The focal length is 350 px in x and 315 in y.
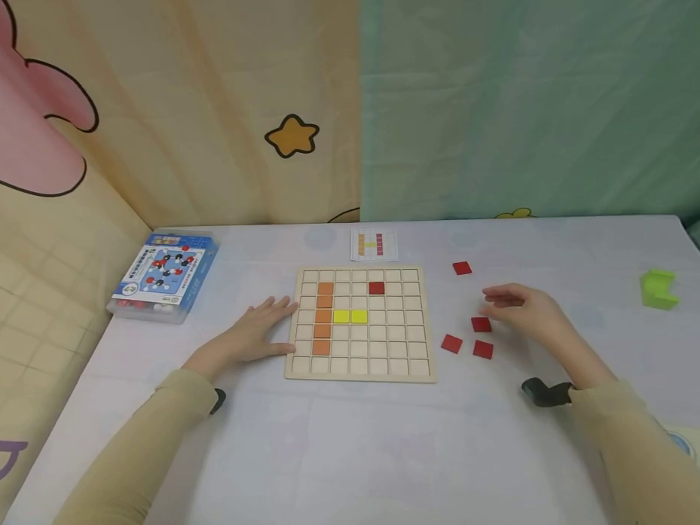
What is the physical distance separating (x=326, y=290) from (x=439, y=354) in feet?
0.700

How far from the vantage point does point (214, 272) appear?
2.105 ft

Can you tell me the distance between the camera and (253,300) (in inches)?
23.61

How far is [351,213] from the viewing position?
726 millimetres

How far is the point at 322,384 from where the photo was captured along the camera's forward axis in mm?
515

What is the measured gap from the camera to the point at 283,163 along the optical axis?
59.5cm

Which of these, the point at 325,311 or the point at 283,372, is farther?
the point at 325,311

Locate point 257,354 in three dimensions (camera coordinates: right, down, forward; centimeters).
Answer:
(-13.5, 14.9, 50.6)

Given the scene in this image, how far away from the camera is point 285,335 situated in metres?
0.559

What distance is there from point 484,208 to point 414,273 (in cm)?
20.4

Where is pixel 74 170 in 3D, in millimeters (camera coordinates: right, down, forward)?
(-441, -163, 528)

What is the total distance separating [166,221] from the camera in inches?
29.08

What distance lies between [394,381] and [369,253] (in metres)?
0.257

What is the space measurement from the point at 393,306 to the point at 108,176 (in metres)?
0.577

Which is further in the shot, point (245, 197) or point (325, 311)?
point (245, 197)

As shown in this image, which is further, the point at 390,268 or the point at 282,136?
the point at 390,268

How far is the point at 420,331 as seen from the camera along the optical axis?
1.839 feet

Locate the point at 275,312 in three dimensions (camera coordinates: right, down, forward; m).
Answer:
(-0.119, 0.089, 0.550)

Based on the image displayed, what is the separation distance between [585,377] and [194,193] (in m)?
0.676

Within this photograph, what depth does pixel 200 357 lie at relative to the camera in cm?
43.9

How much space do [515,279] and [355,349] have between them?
0.985ft
